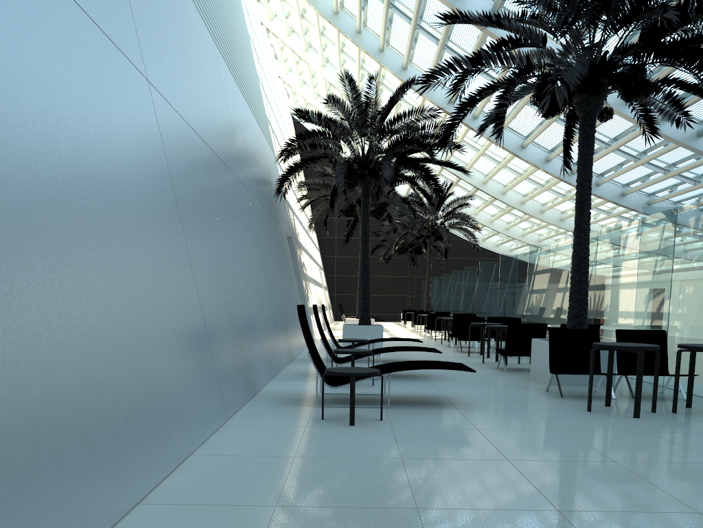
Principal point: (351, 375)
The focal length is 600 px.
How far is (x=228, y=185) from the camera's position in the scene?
887 cm

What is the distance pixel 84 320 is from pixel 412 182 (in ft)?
44.4

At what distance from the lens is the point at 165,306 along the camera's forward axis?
474 centimetres

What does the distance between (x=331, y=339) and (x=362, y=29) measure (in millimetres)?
13426

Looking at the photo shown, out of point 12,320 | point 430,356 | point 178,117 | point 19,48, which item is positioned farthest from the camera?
point 430,356

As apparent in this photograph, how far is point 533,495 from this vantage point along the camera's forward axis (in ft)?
12.3

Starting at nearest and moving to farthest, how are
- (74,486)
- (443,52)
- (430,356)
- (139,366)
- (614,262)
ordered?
(74,486) < (139,366) < (614,262) < (430,356) < (443,52)

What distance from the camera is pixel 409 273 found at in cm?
3622

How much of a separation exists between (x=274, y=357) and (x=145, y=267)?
5.53 meters

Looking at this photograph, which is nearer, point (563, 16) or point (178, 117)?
point (178, 117)

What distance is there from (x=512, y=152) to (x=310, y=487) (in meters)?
19.3

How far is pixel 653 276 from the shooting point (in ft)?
29.0

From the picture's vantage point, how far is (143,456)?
12.1ft

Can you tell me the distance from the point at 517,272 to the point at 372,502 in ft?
48.9

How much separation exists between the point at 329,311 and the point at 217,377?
29.0m

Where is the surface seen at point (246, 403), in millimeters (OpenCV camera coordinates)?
(-1217, 329, 6957)

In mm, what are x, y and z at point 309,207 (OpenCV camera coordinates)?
(-2573, -10238, 36472)

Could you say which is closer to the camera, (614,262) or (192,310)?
(192,310)

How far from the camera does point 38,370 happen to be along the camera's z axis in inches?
107

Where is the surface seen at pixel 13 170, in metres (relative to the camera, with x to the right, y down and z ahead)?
(-1.61, -0.97, 2.85)

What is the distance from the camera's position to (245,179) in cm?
1081

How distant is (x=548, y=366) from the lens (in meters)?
9.11

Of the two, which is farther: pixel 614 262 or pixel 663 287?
pixel 614 262
